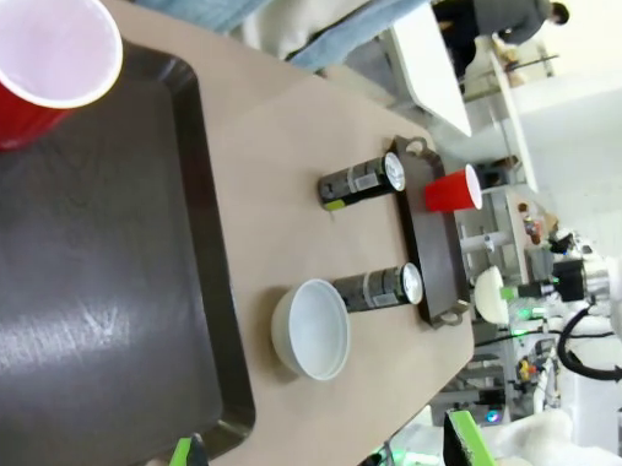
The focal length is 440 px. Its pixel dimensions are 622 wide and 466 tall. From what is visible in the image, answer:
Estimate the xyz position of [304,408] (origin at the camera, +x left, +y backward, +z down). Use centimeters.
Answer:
(0.6, -48.8, 20.3)

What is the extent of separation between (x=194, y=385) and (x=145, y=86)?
0.293m

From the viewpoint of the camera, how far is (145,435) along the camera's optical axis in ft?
1.088

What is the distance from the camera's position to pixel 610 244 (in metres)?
3.546

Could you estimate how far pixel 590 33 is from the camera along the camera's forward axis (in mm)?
3078

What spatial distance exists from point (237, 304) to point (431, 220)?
54.5 cm

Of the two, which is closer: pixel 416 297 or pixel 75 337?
pixel 75 337

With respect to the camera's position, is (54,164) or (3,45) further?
(54,164)

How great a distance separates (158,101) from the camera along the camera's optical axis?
0.416m

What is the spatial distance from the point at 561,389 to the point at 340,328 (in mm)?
2215

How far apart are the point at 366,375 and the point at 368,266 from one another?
0.165 m

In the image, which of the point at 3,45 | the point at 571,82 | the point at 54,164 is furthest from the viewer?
the point at 571,82

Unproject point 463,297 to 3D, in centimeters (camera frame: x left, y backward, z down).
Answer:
(-34.1, -95.0, 14.0)

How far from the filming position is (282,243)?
20.45 inches

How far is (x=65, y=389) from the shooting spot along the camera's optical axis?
0.284 m

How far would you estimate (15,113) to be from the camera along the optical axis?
8.40 inches

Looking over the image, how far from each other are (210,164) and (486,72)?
3186 mm

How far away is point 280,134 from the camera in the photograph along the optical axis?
56.3 cm

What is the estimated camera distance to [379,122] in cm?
83.8

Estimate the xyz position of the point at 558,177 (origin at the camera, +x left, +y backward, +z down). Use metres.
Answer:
(-2.355, -3.778, -0.563)

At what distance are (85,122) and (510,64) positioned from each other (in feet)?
12.886

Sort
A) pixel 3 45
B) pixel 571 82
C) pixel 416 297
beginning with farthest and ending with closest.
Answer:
pixel 571 82 > pixel 416 297 > pixel 3 45
